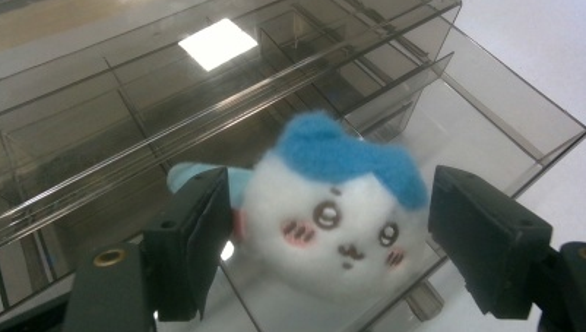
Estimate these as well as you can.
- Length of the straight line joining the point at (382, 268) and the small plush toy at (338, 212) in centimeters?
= 2.0
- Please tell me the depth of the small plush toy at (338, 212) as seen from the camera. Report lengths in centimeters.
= 7.9
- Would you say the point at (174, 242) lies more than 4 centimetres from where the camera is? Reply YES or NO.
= YES
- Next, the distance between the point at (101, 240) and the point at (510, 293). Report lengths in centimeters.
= 21.1
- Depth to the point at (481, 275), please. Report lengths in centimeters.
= 7.1
